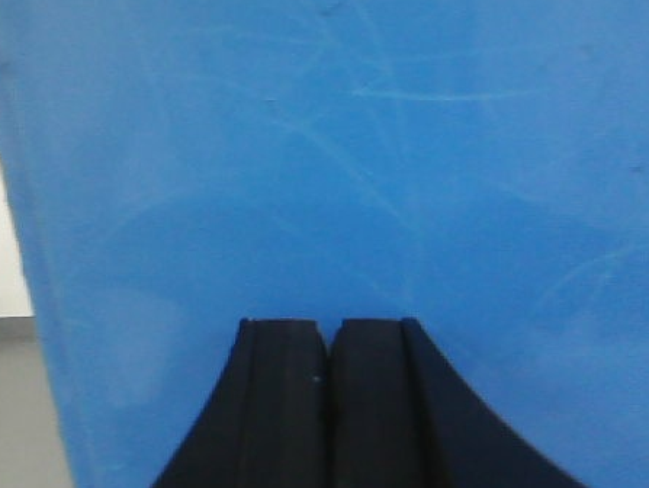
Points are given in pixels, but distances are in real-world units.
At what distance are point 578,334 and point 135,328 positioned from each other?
0.09 m

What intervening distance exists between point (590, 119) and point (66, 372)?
0.11 metres

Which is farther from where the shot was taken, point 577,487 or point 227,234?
point 227,234

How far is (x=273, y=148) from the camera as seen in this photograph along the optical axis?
12.9cm

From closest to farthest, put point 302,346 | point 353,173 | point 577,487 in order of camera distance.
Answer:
point 577,487, point 302,346, point 353,173

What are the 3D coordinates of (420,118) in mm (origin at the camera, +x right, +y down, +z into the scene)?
(17, -23, 127)

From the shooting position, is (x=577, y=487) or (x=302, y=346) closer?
(x=577, y=487)

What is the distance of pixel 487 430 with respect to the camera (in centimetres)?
8.6

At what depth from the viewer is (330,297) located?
136 millimetres

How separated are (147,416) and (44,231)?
0.04 meters

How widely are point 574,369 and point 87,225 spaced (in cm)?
9.8

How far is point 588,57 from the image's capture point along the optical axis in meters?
0.12

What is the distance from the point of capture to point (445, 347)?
140 millimetres

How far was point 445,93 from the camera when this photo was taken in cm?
12.5

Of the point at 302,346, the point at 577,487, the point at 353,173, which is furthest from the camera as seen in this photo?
the point at 353,173

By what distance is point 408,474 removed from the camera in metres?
0.09

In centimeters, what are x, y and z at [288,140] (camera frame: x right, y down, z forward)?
(-0.7, -1.9, 12.9)

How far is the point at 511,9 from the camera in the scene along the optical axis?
121mm

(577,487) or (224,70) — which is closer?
(577,487)

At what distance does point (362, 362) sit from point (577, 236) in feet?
0.17

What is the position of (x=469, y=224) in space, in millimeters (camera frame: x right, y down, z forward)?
(27, -4, 132)

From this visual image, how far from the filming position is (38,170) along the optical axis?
13.5 centimetres

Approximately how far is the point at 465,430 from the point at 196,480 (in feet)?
0.10
